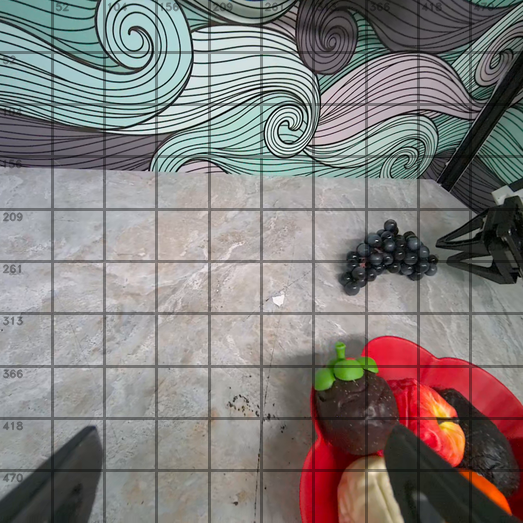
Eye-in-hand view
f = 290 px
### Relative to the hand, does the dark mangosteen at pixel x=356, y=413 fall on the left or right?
right

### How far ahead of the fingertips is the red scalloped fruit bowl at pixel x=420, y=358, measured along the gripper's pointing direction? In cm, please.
16.6 cm

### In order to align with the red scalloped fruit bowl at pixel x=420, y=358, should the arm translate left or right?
right

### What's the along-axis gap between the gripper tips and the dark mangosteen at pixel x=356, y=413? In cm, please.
8.2 cm

